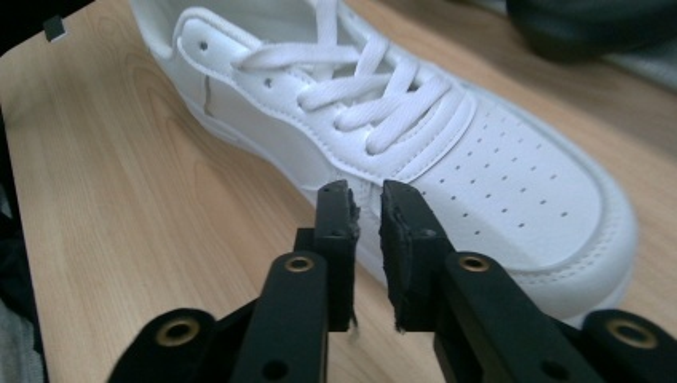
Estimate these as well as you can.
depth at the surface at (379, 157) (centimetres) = 11.0
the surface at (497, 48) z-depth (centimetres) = 23.6
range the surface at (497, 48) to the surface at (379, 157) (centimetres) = 18.1
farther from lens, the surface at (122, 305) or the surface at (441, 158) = surface at (122, 305)
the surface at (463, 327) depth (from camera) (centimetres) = 5.8
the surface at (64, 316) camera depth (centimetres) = 20.4
